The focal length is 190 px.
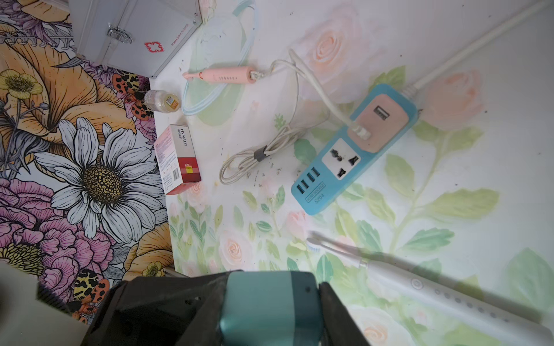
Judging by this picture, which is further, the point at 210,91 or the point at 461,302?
the point at 210,91

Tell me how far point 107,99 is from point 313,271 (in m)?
0.677

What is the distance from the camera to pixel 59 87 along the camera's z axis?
47.8 centimetres

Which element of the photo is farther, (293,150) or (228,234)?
(228,234)

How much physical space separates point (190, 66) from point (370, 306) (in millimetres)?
539

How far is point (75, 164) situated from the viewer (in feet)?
1.601

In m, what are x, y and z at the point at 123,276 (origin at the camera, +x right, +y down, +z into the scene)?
(-0.412, 0.247, 0.535)

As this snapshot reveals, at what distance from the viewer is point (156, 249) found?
1.986ft

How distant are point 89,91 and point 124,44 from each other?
0.688 ft

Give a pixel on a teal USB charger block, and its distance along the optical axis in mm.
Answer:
(269,310), 73 mm

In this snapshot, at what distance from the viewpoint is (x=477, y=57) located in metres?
0.176

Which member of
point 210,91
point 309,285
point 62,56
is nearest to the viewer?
point 309,285

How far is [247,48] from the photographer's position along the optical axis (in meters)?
0.337

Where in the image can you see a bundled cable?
[258, 156]

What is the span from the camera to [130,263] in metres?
0.552

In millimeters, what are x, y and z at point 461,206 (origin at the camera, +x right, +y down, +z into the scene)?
(188, 24, 192)

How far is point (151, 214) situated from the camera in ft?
1.989

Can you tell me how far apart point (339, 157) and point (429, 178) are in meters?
0.093

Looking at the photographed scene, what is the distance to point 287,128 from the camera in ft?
0.990

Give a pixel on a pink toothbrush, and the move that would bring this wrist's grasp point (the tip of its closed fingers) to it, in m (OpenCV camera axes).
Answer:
[221,74], offset (-0.092, -0.229, 0.255)
